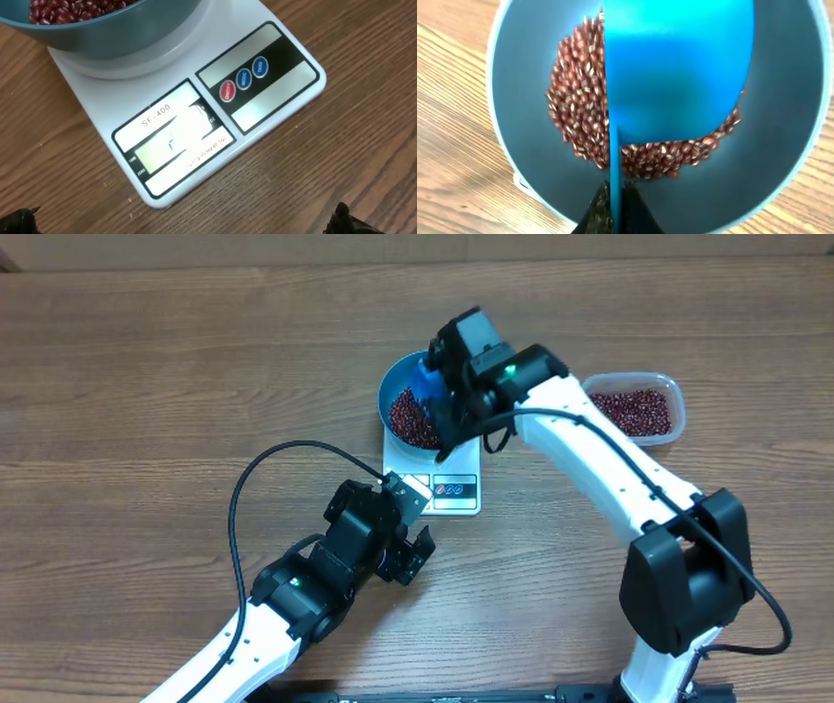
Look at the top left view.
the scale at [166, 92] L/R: left
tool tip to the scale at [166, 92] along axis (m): 0.130
